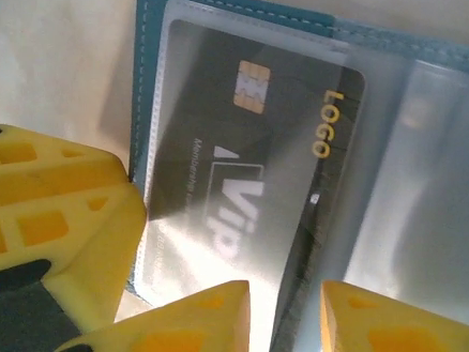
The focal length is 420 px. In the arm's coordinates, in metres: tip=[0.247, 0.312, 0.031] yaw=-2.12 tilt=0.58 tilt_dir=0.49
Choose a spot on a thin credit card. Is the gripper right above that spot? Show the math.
Thin credit card: pixel (254, 143)
Where the gripper would land: (308, 280)
Offset right in the picture ≈ -0.015 m
Offset up in the picture ≈ 0.033 m
Picture right, in the arm's axes = (cos(yaw), sin(yaw)) = (cos(-2.12), sin(-2.12)) = (-0.522, -0.853)
Picture up, in the arm's axes = (-sin(yaw), cos(yaw)) = (0.853, -0.522)
Move = offset right × picture right + offset up × picture up = -0.015 × (-0.522, -0.853) + 0.033 × (0.853, -0.522) = (0.036, -0.004) m
Goal = tip + move = (0.247, 0.312) + (0.036, -0.004) = (0.283, 0.308) m
Distance to move = √(0.036² + (-0.004)²) = 0.036 m
Lined up (within 0.02 m)? 0.036 ≥ 0.02, so no
